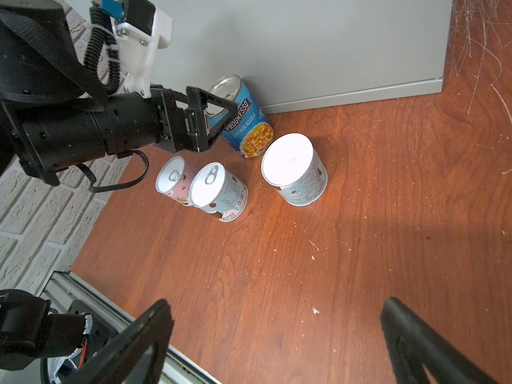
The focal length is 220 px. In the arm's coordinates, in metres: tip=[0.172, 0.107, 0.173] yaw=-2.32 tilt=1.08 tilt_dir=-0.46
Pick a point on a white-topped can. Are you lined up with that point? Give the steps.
White-topped can: pixel (293, 170)
Where the gripper would land if it went straight down: (351, 317)
Offset right in the image ≈ -0.033 m
Offset up in the image ≈ 0.151 m
Image right, in the arm's axes = (cos(yaw), sin(yaw)) = (cos(-2.32), sin(-2.32)) = (-0.681, -0.732)
Image up, in the arm's axes = (-sin(yaw), cos(yaw)) = (0.732, -0.681)
Move = offset right · image right + offset up · image up = -0.033 · (-0.681, -0.732) + 0.151 · (0.732, -0.681) = (0.133, -0.079) m
New position = tip + move = (0.172, 0.107) + (0.133, -0.079) = (0.305, 0.028) m
Distance to move = √(0.133² + (-0.079)²) = 0.155 m
Lined up (within 0.02 m)? 0.155 ≥ 0.02, so no
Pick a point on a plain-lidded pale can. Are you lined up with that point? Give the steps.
Plain-lidded pale can: pixel (176, 175)
Where the gripper would land if it went straight down: (351, 317)
Offset right in the image ≈ -0.267 m
Offset up in the image ≈ 0.221 m
Image right, in the arm's axes = (cos(yaw), sin(yaw)) = (cos(-2.32), sin(-2.32)) = (-0.681, -0.732)
Image up, in the arm's axes = (-sin(yaw), cos(yaw)) = (0.732, -0.681)
Move = offset right · image right + offset up · image up = -0.267 · (-0.681, -0.732) + 0.221 · (0.732, -0.681) = (0.344, 0.045) m
New position = tip + move = (0.172, 0.107) + (0.344, 0.045) = (0.516, 0.152) m
Distance to move = √(0.344² + 0.045²) = 0.347 m
Lined up (within 0.02 m)? 0.347 ≥ 0.02, so no
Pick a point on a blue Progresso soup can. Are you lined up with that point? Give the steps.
Blue Progresso soup can: pixel (248, 133)
Where the gripper would land if it went straight down: (351, 317)
Offset right in the image ≈ -0.110 m
Offset up in the image ≈ 0.251 m
Image right, in the arm's axes = (cos(yaw), sin(yaw)) = (cos(-2.32), sin(-2.32)) = (-0.681, -0.732)
Image up, in the arm's axes = (-sin(yaw), cos(yaw)) = (0.732, -0.681)
Move = offset right · image right + offset up · image up = -0.110 · (-0.681, -0.732) + 0.251 · (0.732, -0.681) = (0.259, -0.090) m
New position = tip + move = (0.172, 0.107) + (0.259, -0.090) = (0.431, 0.017) m
Distance to move = √(0.259² + (-0.090)²) = 0.274 m
Lined up (within 0.02 m)? 0.274 ≥ 0.02, so no
